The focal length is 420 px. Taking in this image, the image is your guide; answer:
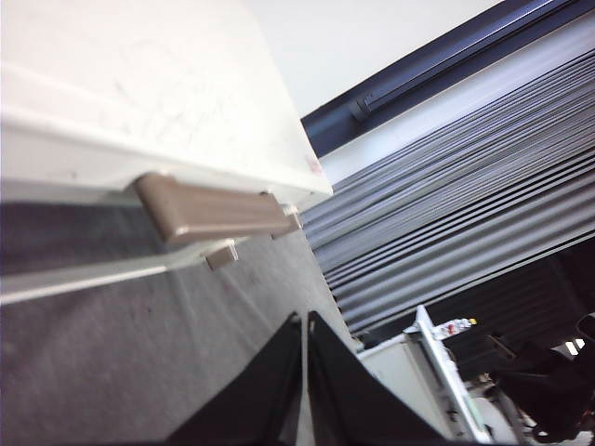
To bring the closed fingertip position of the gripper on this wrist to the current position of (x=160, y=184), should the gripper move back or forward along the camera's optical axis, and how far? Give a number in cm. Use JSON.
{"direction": "forward", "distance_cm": 4.3}

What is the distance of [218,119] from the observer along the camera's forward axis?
215mm

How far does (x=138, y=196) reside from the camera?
18.3 centimetres

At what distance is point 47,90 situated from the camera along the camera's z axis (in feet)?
0.366

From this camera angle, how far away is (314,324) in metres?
0.109

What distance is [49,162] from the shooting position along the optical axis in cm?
12.6

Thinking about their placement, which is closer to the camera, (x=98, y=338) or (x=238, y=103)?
(x=238, y=103)

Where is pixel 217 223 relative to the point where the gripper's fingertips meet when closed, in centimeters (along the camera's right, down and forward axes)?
(-4.0, -3.0, 6.7)

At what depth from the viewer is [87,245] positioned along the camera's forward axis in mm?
349

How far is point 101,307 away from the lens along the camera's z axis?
367 millimetres

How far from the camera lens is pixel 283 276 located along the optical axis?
0.789 meters

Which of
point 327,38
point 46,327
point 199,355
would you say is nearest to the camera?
point 46,327

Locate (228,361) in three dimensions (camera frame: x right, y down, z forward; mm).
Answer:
(-90, 164, 501)

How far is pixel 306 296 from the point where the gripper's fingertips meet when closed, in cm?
73.5

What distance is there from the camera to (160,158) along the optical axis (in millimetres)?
157

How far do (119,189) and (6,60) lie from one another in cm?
6.9

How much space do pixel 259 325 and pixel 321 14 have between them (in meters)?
0.851

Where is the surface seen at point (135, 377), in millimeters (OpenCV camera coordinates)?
(-146, 133, 365)

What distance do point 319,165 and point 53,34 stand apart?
1.004ft

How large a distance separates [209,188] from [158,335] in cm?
26.4

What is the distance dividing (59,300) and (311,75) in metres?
1.195

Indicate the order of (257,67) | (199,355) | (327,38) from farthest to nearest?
(327,38) → (199,355) → (257,67)

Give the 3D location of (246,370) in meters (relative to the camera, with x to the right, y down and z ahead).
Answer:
(-0.012, 0.030, 0.087)

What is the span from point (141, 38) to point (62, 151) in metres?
0.075

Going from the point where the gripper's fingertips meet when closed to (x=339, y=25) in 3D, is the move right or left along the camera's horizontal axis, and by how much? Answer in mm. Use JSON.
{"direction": "right", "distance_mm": 97}

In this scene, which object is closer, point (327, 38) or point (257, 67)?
point (257, 67)

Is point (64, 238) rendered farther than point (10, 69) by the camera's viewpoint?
Yes
